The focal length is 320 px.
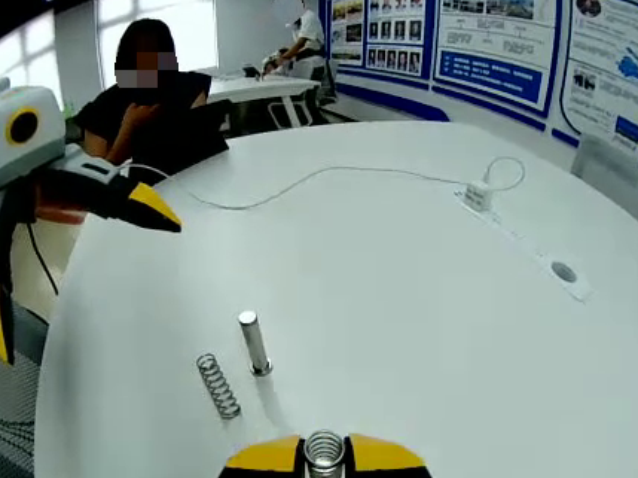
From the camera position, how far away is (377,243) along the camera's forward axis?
0.349 m

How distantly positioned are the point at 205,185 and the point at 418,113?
2.870 metres

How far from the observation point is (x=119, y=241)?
37.0 centimetres

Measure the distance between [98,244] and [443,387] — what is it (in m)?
0.453

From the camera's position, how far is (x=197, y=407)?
0.608 ft

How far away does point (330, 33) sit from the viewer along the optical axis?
379.9 cm

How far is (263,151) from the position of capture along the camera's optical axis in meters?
0.640

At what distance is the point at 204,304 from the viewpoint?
271 millimetres

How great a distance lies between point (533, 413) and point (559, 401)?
3.4 centimetres

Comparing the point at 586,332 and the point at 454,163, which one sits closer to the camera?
the point at 586,332

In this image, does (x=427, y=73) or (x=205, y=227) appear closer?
(x=205, y=227)

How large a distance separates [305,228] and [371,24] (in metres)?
3.682

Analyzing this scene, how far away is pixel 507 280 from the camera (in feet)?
0.976

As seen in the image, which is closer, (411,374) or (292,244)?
(411,374)

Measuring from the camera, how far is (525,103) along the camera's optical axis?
172.4cm

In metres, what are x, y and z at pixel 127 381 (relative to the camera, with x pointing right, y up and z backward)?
(-0.156, -0.107, -0.197)

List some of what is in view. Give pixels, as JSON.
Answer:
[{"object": "spring", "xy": [324, 460]}]

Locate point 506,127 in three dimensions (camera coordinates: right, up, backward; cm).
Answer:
(138.2, 89.9, -196.3)
